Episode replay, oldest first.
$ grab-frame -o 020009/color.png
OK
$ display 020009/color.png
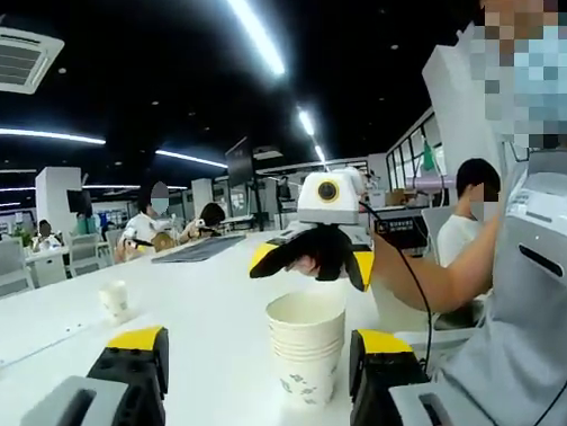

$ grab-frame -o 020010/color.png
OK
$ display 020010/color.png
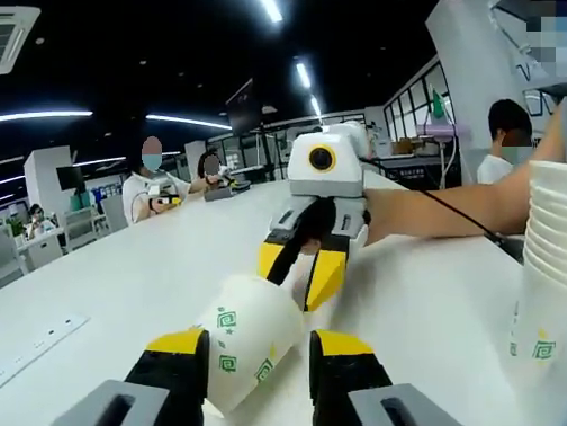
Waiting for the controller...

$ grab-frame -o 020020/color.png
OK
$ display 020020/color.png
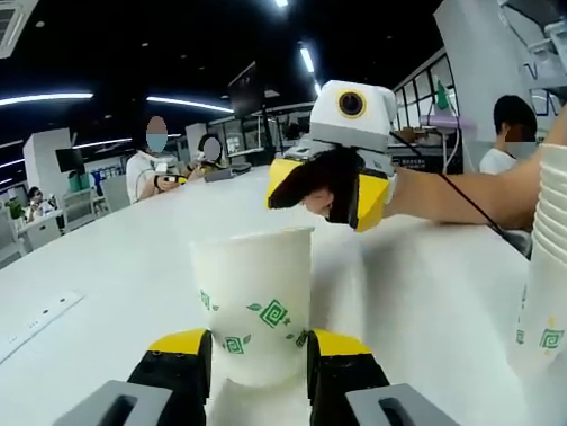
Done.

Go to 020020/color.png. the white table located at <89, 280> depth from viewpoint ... 0.27 metres.
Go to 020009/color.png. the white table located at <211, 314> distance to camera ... 0.46 metres.
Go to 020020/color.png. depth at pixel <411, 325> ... 0.15 metres.
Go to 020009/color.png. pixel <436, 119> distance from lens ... 3.83 metres.
